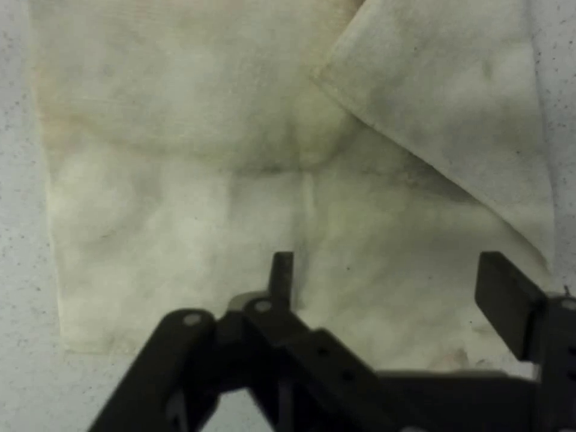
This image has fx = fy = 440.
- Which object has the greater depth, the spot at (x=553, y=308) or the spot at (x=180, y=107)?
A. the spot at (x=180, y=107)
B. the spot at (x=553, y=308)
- A. the spot at (x=180, y=107)
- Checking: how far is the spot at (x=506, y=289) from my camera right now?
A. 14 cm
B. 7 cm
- A. 14 cm
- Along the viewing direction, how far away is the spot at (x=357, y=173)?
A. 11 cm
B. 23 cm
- B. 23 cm
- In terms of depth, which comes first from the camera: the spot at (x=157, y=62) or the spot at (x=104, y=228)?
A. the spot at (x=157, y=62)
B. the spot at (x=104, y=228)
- A. the spot at (x=157, y=62)
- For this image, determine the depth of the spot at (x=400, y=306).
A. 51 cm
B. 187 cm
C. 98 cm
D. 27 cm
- D. 27 cm
